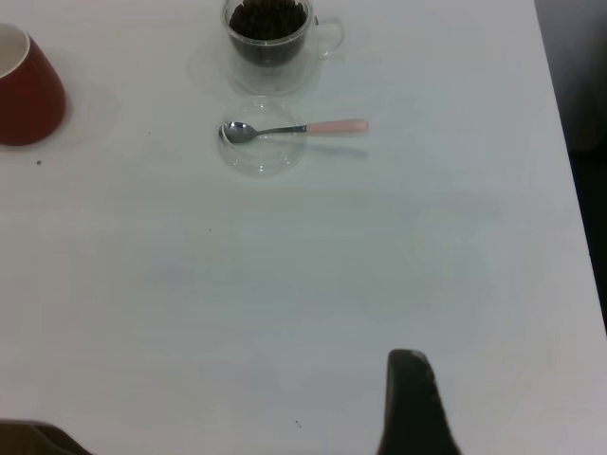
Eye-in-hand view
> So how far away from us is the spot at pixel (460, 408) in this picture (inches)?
Approximately 17.4in.
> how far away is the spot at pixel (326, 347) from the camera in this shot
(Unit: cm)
The depth is 46.5cm.
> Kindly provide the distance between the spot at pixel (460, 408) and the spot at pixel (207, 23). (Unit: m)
Best guess: 0.464m.
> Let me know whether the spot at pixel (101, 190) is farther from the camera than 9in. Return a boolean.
True
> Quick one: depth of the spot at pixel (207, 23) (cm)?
Approximately 63.1cm.
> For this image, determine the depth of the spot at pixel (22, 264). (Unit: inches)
Estimated at 19.7in.
